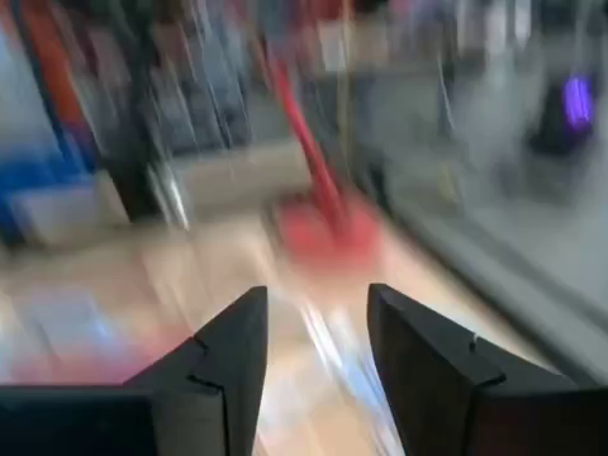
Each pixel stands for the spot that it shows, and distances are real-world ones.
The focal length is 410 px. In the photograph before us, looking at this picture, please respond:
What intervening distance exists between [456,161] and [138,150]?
2.48 meters

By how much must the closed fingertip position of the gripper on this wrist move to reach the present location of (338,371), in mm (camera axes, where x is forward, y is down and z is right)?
(311, 128, 32)

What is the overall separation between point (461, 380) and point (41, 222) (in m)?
0.69

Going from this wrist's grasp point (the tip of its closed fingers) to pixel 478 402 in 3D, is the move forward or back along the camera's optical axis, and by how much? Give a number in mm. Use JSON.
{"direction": "back", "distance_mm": 51}

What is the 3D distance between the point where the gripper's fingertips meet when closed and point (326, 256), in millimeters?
466

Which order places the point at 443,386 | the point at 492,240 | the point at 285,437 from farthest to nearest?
1. the point at 492,240
2. the point at 285,437
3. the point at 443,386

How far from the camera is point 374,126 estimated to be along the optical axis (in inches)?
126.54

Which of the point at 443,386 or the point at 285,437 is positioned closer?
the point at 443,386

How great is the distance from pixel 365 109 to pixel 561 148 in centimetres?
140.4

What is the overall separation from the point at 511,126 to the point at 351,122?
1.11 metres

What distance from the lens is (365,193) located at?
0.69 metres

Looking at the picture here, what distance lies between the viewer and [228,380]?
0.06 m

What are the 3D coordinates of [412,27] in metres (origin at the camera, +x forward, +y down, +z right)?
(2.596, -1.249, 0.668)

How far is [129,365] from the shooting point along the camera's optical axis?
0.42 metres

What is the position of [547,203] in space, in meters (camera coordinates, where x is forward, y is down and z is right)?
(2.285, -0.133, 1.306)

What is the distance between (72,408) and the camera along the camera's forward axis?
1.31 inches

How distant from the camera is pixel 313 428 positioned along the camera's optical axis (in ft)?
1.21

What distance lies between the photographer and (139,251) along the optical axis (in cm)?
57.9

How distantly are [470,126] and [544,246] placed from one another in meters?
1.30

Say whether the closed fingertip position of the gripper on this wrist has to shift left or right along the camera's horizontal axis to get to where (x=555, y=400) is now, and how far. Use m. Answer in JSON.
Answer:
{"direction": "right", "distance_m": 0.024}

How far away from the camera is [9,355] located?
0.42 metres

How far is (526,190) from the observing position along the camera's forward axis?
7.877 ft

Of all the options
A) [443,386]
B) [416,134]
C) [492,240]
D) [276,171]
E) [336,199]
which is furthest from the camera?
[416,134]

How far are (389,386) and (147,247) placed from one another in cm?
55.5

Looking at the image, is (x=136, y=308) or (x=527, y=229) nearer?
(x=136, y=308)

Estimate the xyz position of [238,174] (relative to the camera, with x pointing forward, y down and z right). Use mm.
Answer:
(739, -98, -120)
